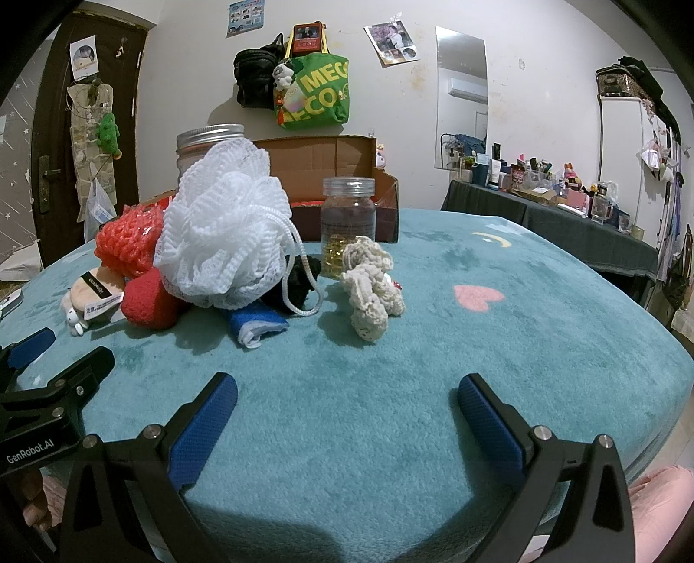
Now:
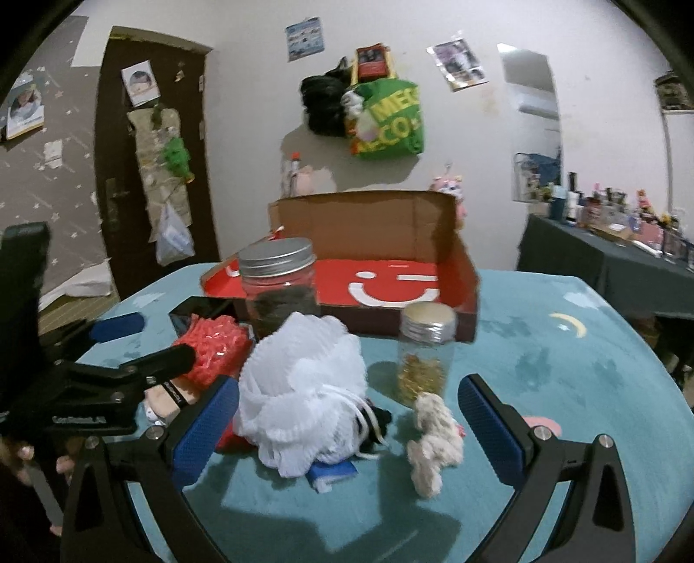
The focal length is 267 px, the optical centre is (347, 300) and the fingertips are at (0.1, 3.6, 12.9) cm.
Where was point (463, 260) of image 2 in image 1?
[380, 174]
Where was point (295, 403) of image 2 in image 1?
[221, 205]
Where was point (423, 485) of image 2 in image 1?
[367, 323]
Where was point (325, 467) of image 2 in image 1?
[252, 311]
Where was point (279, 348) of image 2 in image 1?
[212, 162]
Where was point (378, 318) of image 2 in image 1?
[302, 220]
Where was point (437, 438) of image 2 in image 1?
[371, 266]
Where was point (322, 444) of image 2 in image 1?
[246, 251]
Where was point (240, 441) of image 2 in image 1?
[164, 305]
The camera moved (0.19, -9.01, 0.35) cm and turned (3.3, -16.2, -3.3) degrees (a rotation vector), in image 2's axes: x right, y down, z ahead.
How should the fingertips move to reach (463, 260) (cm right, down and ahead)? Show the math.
Match in image 1: (380, 174)
Lens distortion: too large to triangulate
Depth by eye ≈ 32.5 cm
Right of the camera ≈ 15.2 cm
Down from the camera ≈ -5.3 cm
From the fingertips = (right, down, depth) − fingertips = (15.2, -5.3, 32.5) − (0.1, 3.6, 12.9) = (15.1, -8.9, 19.6) cm
Between the fingers? no
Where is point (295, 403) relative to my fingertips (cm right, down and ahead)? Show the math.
Match in image 1: (221, 205)
Lens distortion: too large to triangulate
Depth by eye ≈ 11.6 cm
Right of the camera ≈ -2.4 cm
Down from the camera ≈ 4.8 cm
From the fingertips = (right, down, depth) − fingertips = (-2.4, 4.8, 11.6) − (0.1, 3.6, 12.9) = (-2.5, 1.2, -1.3) cm
Between the fingers? maybe
